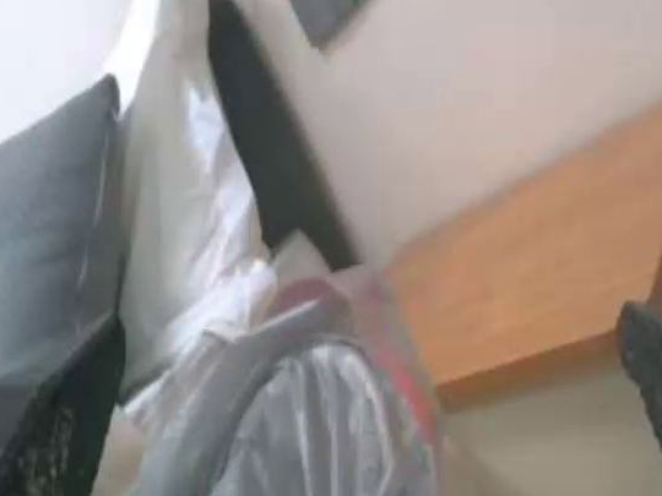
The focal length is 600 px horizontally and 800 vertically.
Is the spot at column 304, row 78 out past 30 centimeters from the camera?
Yep.

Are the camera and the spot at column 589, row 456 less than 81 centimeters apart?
Yep.

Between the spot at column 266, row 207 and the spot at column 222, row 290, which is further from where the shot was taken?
Looking at the spot at column 222, row 290 and the spot at column 266, row 207, the one further back is the spot at column 266, row 207.

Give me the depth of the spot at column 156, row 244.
The range from the camera to the spot at column 156, row 244 is 77.0 centimeters.

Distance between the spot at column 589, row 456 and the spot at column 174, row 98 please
The actual distance between the spot at column 589, row 456 and the spot at column 174, row 98 is close to 61.0 centimeters.

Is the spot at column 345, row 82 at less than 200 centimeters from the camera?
Yep.

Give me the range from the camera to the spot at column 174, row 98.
The distance between the lens and the spot at column 174, row 98 is 80.6 centimeters.

